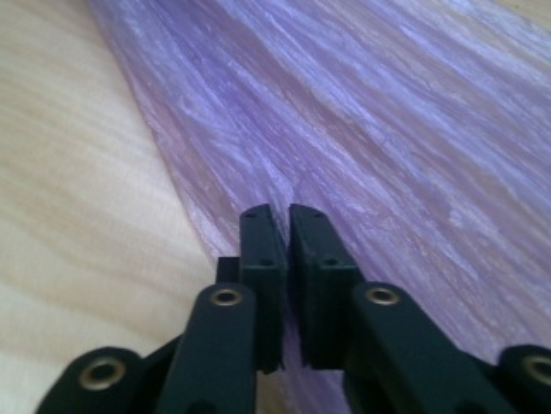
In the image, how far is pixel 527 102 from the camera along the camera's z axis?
0.498 ft

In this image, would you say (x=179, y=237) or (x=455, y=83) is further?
(x=455, y=83)

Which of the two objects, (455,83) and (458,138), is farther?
(455,83)

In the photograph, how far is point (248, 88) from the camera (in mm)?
135

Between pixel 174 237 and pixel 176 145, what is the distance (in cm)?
2.8

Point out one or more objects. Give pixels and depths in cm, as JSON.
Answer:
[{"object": "flat purple plastic bag", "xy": [400, 130], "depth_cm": 13.0}]

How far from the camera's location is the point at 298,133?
0.404ft

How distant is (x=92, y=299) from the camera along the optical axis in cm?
10.1

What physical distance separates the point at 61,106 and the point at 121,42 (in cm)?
3.7

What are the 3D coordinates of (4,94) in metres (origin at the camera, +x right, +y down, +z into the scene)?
(-0.099, -0.041, 0.129)

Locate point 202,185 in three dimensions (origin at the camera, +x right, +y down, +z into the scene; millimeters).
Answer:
(-21, -6, 104)

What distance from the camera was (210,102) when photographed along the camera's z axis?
5.06 inches

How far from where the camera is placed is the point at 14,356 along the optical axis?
3.60 inches

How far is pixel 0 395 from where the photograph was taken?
87 mm

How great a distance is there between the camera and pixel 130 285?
4.12 inches

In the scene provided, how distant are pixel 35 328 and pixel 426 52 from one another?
176 millimetres
